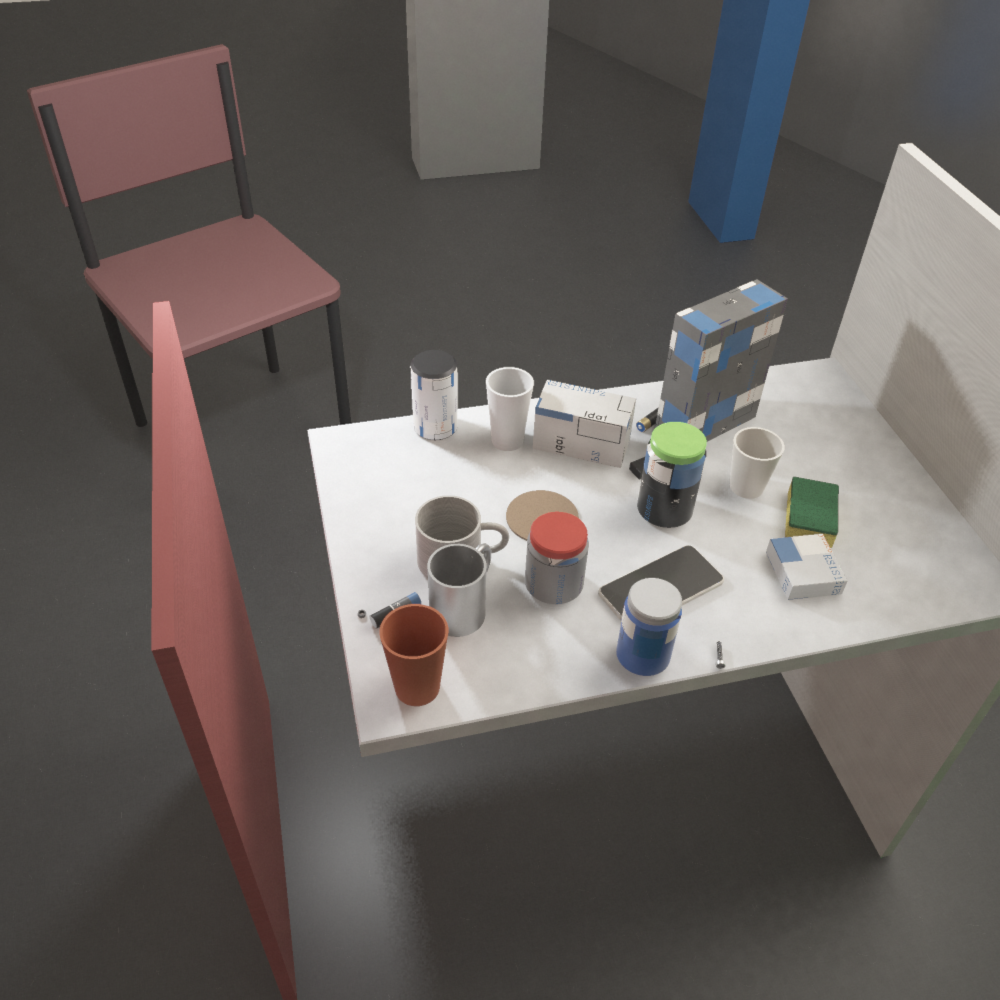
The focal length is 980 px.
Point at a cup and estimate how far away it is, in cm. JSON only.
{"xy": [413, 640], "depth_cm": 112.6}
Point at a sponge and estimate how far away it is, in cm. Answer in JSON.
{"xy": [812, 509], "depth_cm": 132.4}
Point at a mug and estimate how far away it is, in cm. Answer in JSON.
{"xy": [451, 526], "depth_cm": 129.6}
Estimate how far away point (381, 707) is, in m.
1.122
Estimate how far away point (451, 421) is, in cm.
143.5
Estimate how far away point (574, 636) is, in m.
1.201
